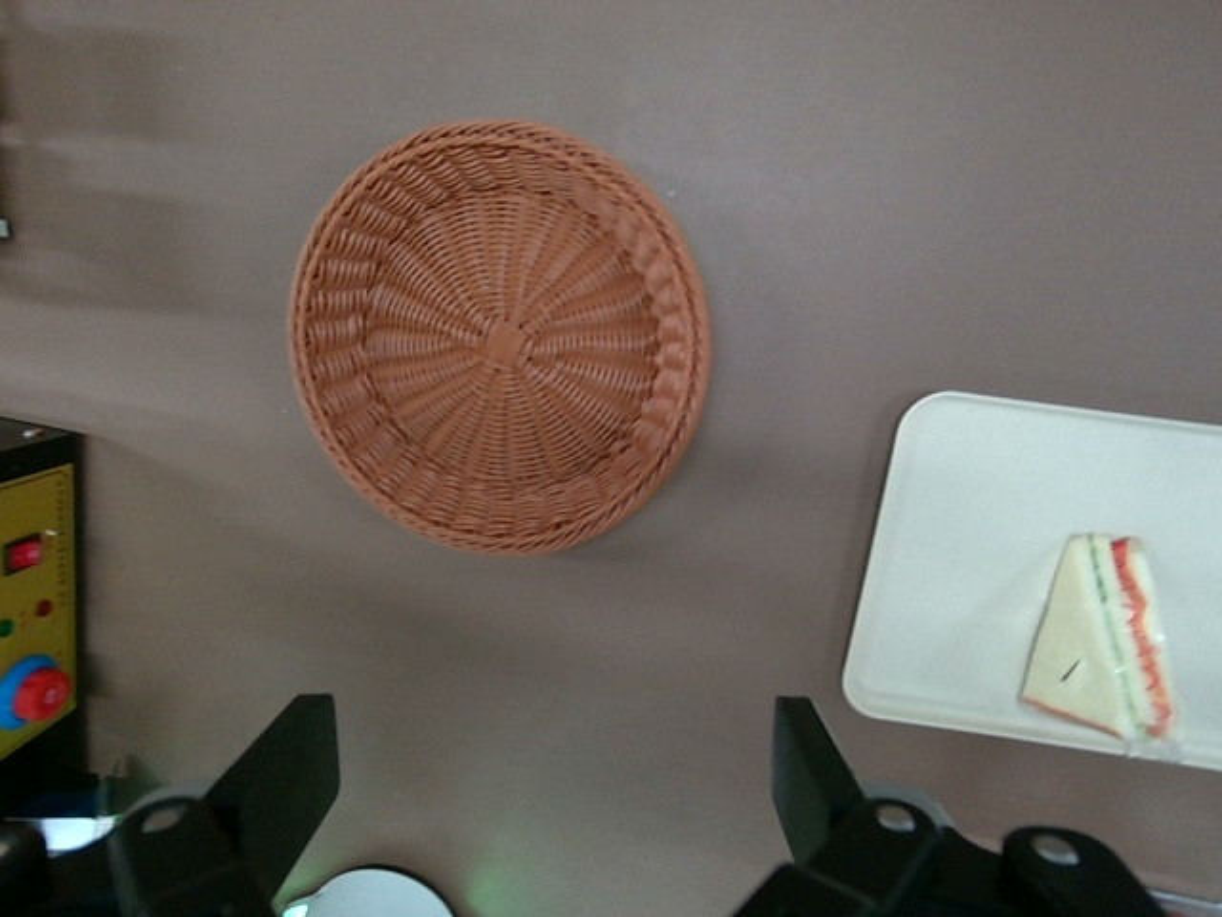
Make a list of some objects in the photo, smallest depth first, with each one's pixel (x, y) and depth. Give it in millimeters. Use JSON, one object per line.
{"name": "brown wicker basket", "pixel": [499, 335], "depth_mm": 536}
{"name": "white tray", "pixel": [984, 497], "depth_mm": 548}
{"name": "yellow control box", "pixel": [37, 511], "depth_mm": 567}

